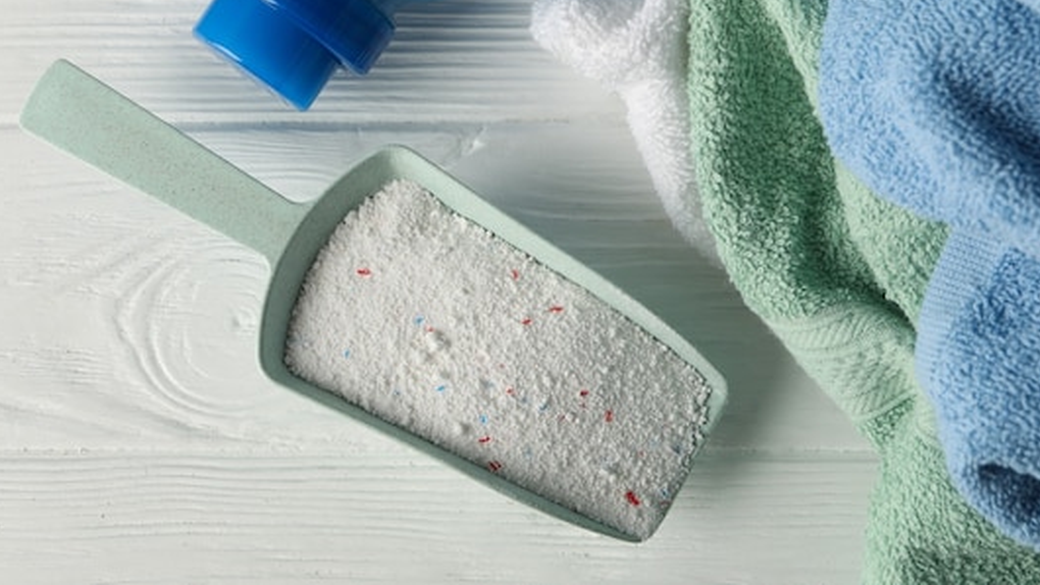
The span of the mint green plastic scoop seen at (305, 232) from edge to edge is 6 cm.
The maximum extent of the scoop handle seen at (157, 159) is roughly 8 cm.
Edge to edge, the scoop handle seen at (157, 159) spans 2 cm.
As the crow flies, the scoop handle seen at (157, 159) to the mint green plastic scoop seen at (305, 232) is 4 cm.
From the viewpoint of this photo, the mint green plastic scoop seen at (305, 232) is 54 cm away.
